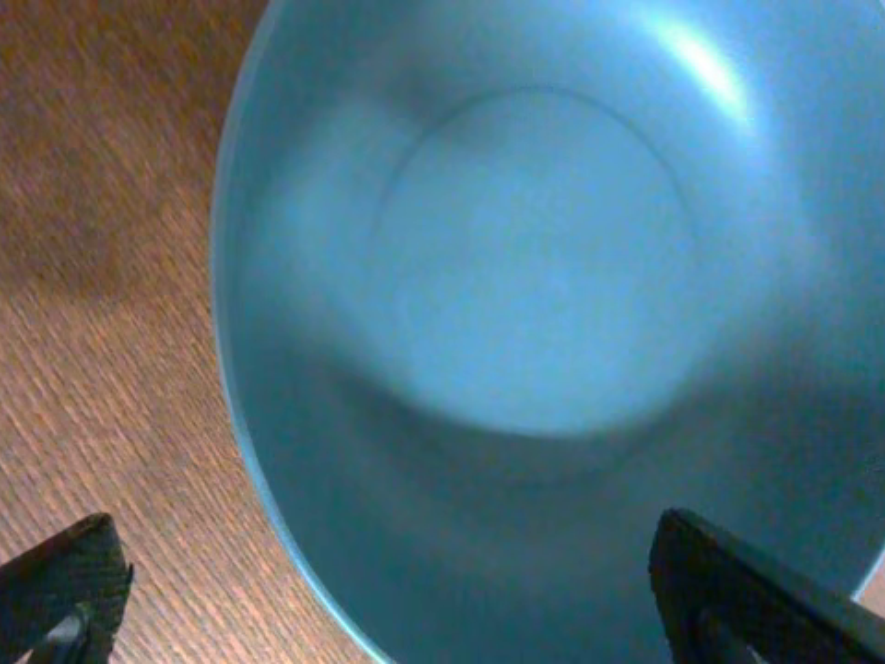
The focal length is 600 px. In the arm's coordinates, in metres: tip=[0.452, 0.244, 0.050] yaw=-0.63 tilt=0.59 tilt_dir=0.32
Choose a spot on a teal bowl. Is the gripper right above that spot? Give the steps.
Teal bowl: at (583, 266)
Where the gripper would land: (303, 468)
Offset right in the picture ≈ 0.085 m
Offset up in the picture ≈ 0.056 m
Picture right, in the arm's axes = (cos(yaw), sin(yaw)) = (cos(-0.63), sin(-0.63)) = (0.808, -0.589)
Picture up, in the arm's axes = (-sin(yaw), cos(yaw)) = (0.589, 0.808)
Move = offset right * picture right + offset up * picture up = 0.085 * (0.808, -0.589) + 0.056 * (0.589, 0.808) = (0.102, -0.005) m
New position = tip + move = (0.452, 0.244) + (0.102, -0.005) = (0.554, 0.239) m
Distance to move = sqrt(0.102^2 + (-0.005)^2) = 0.102 m
Lined up (within 0.02 m)? 0.102 >= 0.02, so no
